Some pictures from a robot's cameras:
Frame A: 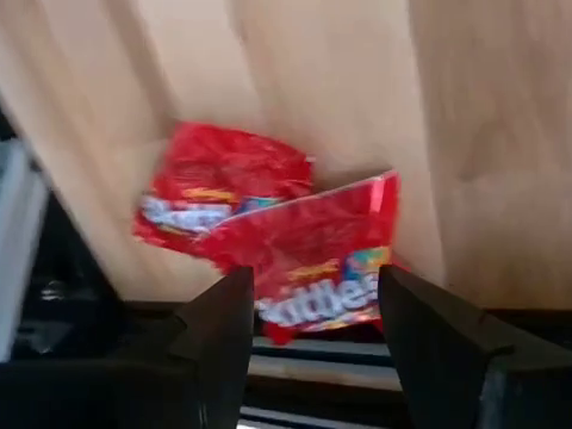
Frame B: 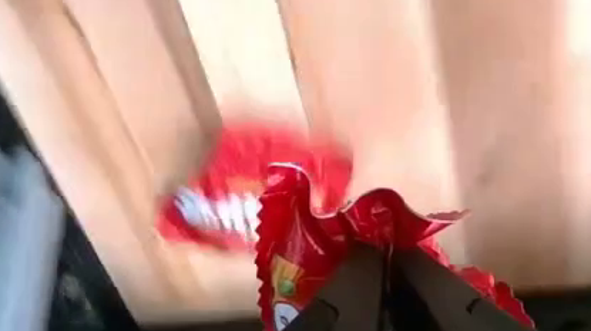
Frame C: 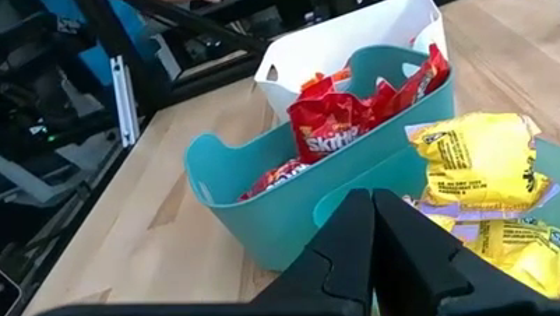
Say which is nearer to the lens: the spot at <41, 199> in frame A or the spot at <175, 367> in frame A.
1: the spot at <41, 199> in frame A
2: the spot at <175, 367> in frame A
2: the spot at <175, 367> in frame A
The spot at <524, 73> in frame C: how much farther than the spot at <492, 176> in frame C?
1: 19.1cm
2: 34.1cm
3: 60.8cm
1: 19.1cm
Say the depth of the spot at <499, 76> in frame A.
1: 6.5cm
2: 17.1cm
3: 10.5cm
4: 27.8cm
3: 10.5cm
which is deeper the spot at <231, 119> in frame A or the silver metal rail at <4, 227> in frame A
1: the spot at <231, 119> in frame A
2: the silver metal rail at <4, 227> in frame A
2: the silver metal rail at <4, 227> in frame A
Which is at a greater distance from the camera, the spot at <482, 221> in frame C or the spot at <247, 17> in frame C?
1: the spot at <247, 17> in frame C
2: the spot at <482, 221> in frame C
1: the spot at <247, 17> in frame C
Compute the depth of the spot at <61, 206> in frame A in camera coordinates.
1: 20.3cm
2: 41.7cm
1: 20.3cm
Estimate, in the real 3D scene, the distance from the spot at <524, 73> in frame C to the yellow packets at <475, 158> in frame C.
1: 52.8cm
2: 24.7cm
2: 24.7cm
